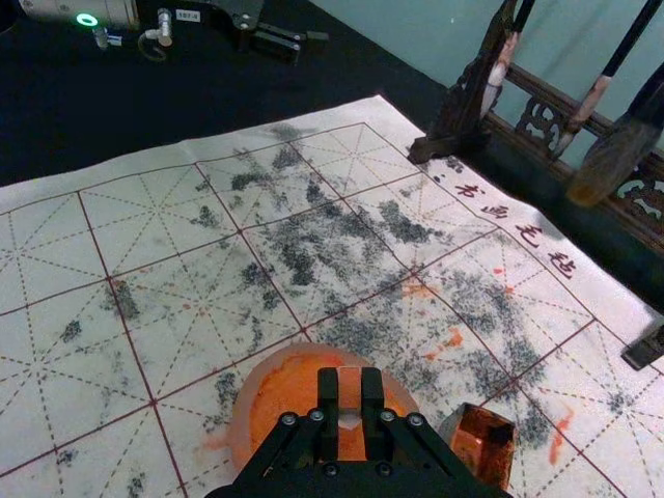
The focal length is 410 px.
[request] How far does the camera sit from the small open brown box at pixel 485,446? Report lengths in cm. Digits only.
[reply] 21.5
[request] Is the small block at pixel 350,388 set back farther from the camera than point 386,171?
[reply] nope
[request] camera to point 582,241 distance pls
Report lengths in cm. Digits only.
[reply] 35.9
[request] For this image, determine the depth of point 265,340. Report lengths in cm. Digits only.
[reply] 26.6
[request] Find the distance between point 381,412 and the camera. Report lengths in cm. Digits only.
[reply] 13.8
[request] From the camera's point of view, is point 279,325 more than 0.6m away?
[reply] nope
